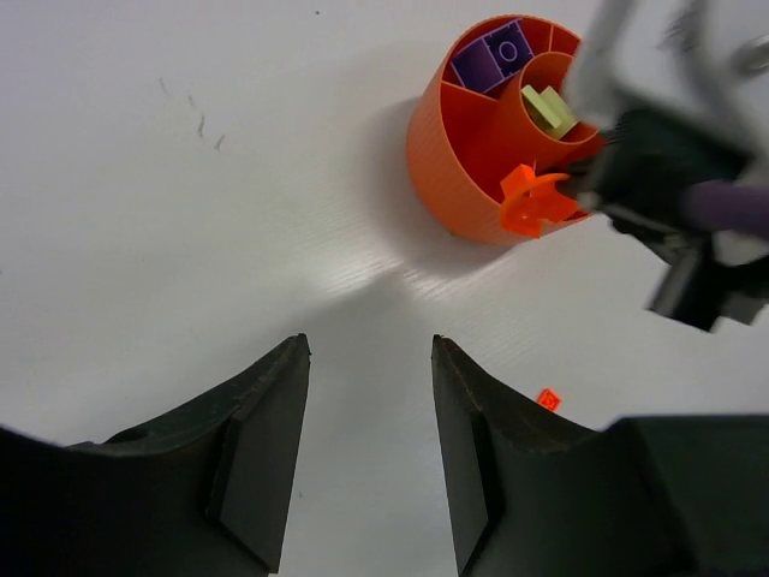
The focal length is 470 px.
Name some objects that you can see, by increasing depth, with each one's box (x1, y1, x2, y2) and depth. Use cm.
- purple block: [452, 20, 533, 94], 30.7 cm
- orange round container: [406, 14, 602, 245], 35.4 cm

